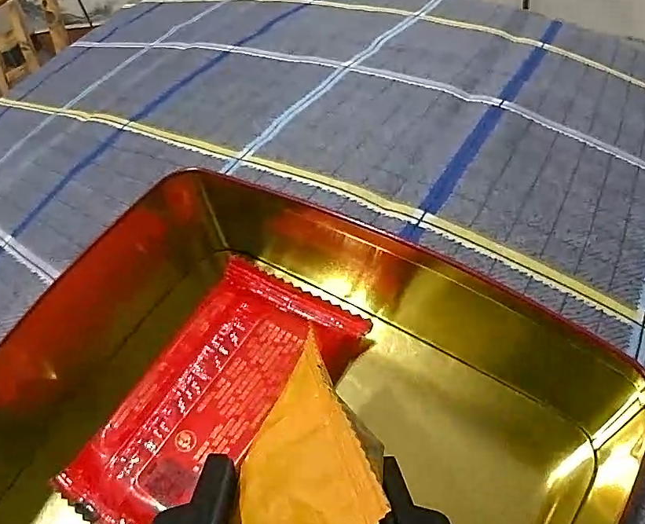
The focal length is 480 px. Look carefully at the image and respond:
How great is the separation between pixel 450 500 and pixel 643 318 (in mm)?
108

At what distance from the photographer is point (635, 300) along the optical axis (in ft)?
0.552

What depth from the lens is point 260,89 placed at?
0.299 meters

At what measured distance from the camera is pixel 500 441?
14.0 centimetres

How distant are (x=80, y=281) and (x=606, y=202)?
0.227 meters

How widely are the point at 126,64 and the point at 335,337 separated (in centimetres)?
34.2

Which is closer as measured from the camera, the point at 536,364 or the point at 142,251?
the point at 536,364

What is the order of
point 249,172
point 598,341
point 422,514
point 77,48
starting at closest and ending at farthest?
point 422,514 < point 598,341 < point 249,172 < point 77,48

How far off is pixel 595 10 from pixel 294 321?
881 mm

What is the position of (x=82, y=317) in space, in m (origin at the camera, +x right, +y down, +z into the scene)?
(-0.085, 0.018, 0.156)

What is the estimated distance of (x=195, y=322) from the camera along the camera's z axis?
0.550 feet

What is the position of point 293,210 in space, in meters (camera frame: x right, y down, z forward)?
(-0.009, -0.017, 0.154)

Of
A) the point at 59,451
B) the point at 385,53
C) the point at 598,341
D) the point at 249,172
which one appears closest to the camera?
the point at 598,341

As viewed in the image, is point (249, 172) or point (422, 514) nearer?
point (422, 514)

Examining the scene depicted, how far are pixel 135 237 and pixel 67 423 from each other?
0.077 metres

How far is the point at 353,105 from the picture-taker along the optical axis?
0.271 metres

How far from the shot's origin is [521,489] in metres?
0.130

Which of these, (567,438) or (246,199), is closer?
(567,438)

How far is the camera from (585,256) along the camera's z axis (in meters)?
0.184

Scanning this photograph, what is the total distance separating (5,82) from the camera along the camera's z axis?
102.3 centimetres

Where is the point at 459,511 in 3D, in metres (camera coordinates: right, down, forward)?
(0.043, 0.074, 0.129)

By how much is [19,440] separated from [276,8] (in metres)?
0.400

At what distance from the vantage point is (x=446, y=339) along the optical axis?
15.5 cm
